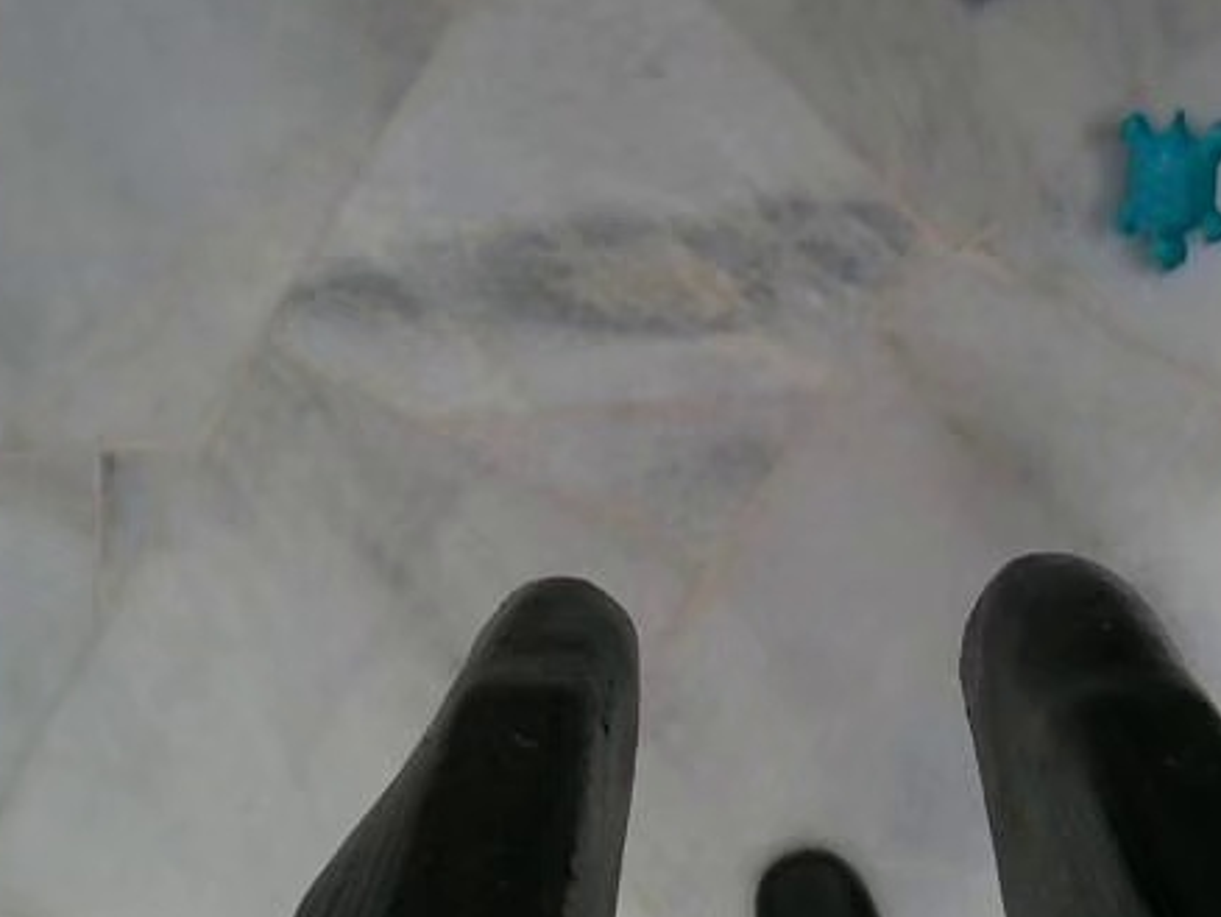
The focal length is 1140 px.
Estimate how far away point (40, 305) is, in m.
0.703
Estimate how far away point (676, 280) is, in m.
0.675
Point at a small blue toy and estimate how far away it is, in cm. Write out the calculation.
Position in the image: (1172, 179)
Edge pixels: (1177, 266), (1182, 113)
Size in the image = √((1182 - 1177)² + (266 - 113)²) = 153 px
Physical size ≈ 8.7 cm
Distance from the camera = focal length · physical size / size in the image = 1140 · 8.7 / 153 = 64.8 cm
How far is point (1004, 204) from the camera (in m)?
0.663
